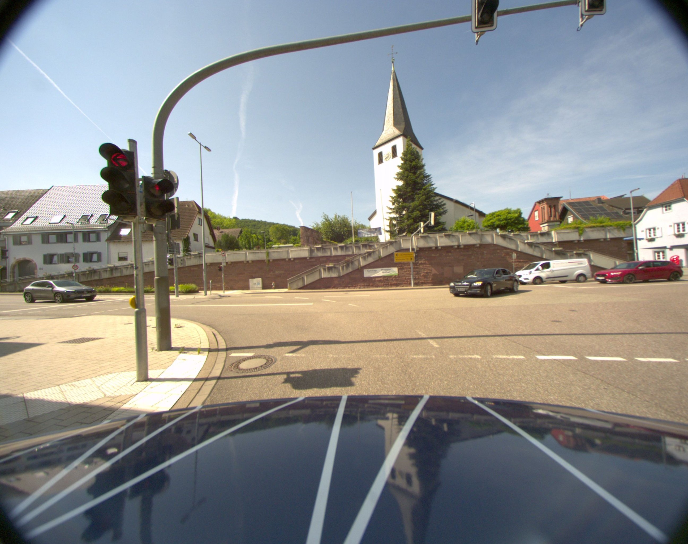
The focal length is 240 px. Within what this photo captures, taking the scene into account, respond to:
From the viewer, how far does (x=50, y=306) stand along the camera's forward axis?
15939mm

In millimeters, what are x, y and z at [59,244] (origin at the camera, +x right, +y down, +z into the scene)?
(-39445, -4123, 33273)

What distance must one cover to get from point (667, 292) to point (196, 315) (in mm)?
22375

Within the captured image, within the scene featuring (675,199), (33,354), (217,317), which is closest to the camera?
(33,354)

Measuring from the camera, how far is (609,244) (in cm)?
2608

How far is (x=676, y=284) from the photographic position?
14769 mm

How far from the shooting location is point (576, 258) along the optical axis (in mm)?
23682

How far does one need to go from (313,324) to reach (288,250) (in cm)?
2187

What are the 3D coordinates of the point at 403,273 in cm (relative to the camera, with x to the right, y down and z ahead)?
(595, -11, 2491)

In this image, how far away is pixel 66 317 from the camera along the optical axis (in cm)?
1132

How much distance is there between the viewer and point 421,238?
23947 mm

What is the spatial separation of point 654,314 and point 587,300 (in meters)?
3.48

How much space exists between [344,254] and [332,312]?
1776 centimetres

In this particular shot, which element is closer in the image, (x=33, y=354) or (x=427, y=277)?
(x=33, y=354)

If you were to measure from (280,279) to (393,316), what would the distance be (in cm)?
2199

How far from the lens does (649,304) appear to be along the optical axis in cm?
934

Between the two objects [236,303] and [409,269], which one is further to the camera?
[409,269]

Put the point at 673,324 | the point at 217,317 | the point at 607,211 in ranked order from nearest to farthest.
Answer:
the point at 673,324, the point at 217,317, the point at 607,211

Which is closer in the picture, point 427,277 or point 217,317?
point 217,317

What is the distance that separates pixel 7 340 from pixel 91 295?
45.0 ft

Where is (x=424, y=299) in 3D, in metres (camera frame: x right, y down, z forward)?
(4.36, 1.38, 13.26)

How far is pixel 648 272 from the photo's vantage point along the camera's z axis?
50.6 feet

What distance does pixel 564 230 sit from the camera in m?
26.1
